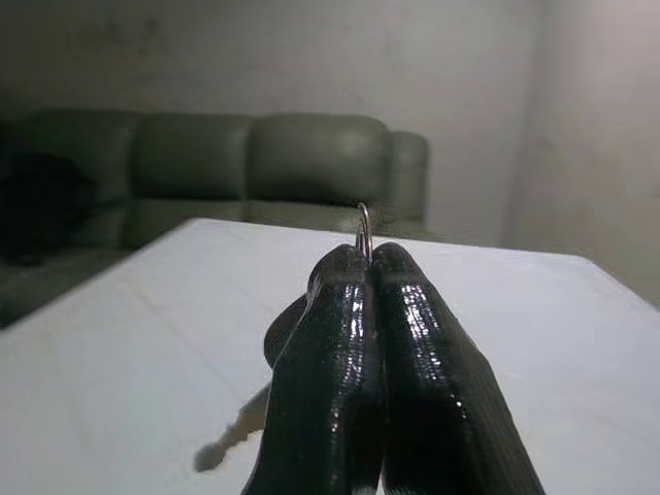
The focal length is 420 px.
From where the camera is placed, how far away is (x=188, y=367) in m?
0.38

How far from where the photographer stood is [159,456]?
0.29m

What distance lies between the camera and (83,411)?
324mm

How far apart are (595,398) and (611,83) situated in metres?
0.81

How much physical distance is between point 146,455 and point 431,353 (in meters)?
0.30

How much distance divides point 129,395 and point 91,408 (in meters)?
0.03

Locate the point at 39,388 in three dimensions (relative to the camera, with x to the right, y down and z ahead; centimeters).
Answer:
(-24.4, 12.1, 34.7)

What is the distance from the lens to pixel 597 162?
92.9cm

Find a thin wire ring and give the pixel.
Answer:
(363, 222)

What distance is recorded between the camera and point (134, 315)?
470 millimetres

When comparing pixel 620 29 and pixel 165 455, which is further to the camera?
pixel 620 29

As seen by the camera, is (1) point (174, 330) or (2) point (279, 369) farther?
(1) point (174, 330)

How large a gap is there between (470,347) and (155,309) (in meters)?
0.48

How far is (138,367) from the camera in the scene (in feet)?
1.25

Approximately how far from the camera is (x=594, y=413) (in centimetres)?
34.8

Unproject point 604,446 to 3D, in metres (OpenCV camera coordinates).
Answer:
(0.206, 0.153, 0.314)

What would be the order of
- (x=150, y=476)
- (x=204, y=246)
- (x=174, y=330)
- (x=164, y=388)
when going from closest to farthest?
1. (x=150, y=476)
2. (x=164, y=388)
3. (x=174, y=330)
4. (x=204, y=246)

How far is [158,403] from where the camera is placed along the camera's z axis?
1.103ft
